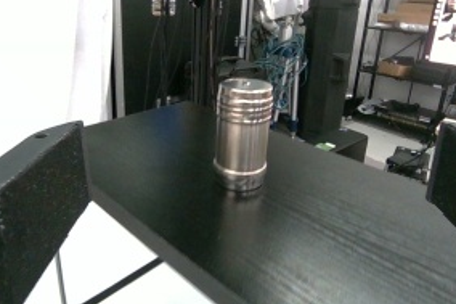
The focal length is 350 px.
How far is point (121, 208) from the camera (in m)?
0.24
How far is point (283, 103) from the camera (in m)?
2.40
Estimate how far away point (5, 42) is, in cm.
155.0
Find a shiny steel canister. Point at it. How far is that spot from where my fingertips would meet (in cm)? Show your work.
Where the fingertips would meet: at (253, 131), depth ~ 11.2 cm
Shiny steel canister: at (244, 94), depth ~ 24.4 cm
Forward = object depth - fingertip depth = 24.4 - 11.2 = 13.2 cm
Right of the fingertips ~ 0.4 cm
Down from the fingertips ~ -1.9 cm
Distance = sqrt(forward**2 + right**2 + down**2) = sqrt(13.2**2 + 0.4**2 + (-1.9)**2) = 13.3 cm
